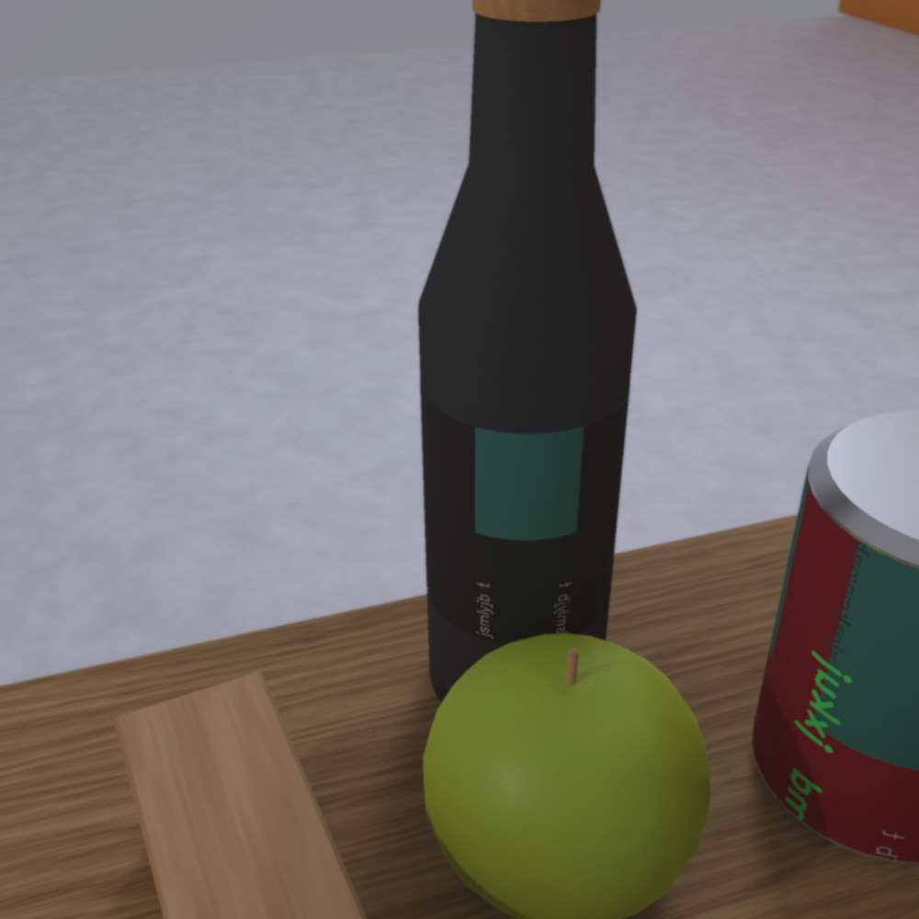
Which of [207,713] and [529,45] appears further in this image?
[207,713]

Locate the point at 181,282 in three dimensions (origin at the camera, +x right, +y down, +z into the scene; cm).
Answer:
(-63.6, -40.4, 239.6)

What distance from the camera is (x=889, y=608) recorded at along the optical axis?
25.3 cm

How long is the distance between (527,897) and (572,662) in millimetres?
57

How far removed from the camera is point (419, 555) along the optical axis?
1.557m

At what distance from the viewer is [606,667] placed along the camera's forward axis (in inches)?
10.54

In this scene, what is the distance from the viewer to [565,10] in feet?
0.766

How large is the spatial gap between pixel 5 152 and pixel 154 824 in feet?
11.239

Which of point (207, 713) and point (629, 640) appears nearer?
point (207, 713)

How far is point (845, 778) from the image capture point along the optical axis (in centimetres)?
28.6

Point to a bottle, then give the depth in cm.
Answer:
(524, 353), 26.3 cm

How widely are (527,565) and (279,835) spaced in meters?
0.101

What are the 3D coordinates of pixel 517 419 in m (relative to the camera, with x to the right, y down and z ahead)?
(0.015, -0.010, 0.273)

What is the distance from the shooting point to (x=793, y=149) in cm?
319.7

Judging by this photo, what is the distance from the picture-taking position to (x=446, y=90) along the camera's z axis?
12.509 feet

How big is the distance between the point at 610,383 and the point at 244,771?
136mm

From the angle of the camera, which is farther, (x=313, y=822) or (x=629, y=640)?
(x=629, y=640)

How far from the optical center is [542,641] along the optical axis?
0.280 metres
